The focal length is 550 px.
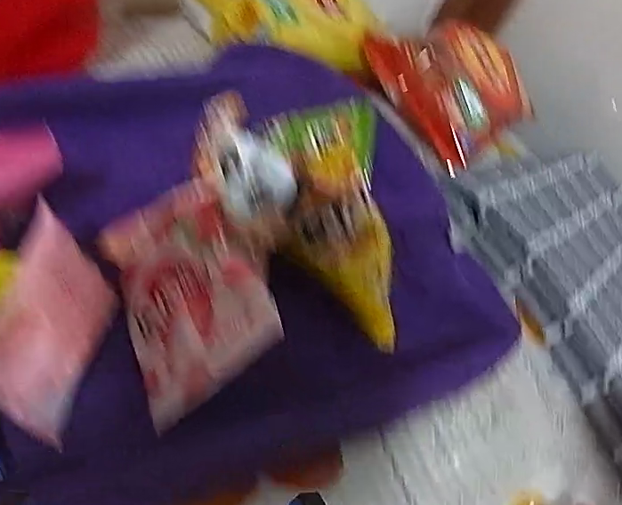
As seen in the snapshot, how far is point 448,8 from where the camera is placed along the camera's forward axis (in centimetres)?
62.4

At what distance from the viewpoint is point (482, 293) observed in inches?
10.33

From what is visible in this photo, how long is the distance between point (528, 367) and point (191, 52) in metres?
0.311

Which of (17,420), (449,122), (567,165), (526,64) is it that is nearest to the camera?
(17,420)

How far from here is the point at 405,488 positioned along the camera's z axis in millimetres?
220

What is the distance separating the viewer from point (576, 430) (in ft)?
0.956

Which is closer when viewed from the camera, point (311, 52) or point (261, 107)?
point (261, 107)

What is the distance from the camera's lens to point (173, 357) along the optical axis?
0.188 metres

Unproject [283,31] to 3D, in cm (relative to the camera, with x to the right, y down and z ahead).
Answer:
(-1.1, -15.7, 36.8)

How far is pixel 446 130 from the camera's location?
1.279ft

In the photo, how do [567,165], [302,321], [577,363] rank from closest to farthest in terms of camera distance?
[302,321], [577,363], [567,165]

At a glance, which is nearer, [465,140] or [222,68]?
[222,68]

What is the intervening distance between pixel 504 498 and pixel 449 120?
25.8 cm

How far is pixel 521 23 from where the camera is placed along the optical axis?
0.597 meters

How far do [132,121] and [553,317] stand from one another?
27.0cm

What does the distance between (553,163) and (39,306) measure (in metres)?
0.424

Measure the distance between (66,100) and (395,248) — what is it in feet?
0.611

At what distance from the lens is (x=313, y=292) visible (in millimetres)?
262

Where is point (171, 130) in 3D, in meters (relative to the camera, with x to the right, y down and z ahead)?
(-0.074, -0.070, 0.295)

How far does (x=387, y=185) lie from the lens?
30.0cm

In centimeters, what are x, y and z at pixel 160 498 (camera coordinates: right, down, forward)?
(-4.6, 7.8, 15.7)

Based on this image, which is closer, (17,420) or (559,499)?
(17,420)

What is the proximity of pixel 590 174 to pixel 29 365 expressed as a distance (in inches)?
19.29
